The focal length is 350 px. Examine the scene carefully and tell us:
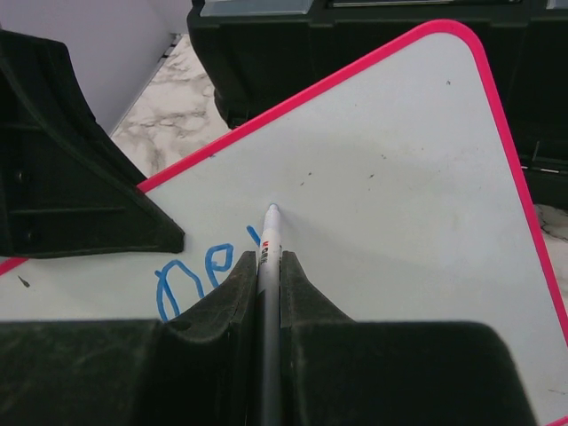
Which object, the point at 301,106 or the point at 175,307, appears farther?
the point at 175,307

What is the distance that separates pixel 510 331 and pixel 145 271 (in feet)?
0.73

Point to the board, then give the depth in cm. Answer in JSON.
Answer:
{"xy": [390, 195], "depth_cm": 19.5}

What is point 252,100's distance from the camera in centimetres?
34.6

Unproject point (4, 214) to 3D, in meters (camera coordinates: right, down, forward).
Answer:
(-0.128, 0.000, 0.157)

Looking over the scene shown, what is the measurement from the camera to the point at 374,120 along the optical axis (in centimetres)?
18.1

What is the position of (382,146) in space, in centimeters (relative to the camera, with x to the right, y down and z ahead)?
(5.2, -3.6, 18.6)

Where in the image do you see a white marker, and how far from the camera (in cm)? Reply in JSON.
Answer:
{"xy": [270, 257], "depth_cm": 13.4}

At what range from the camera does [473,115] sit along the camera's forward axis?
0.18 m

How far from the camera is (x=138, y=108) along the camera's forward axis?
61.6 centimetres

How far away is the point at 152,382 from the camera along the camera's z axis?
30 mm

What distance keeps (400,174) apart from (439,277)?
69mm

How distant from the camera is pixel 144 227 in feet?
0.60

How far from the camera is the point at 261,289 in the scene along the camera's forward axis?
108 millimetres

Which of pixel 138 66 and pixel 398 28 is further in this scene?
pixel 138 66

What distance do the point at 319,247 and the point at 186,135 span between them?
0.41 metres

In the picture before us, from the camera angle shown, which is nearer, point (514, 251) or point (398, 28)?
point (514, 251)

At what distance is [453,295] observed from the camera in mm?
209

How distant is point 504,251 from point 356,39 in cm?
17.3
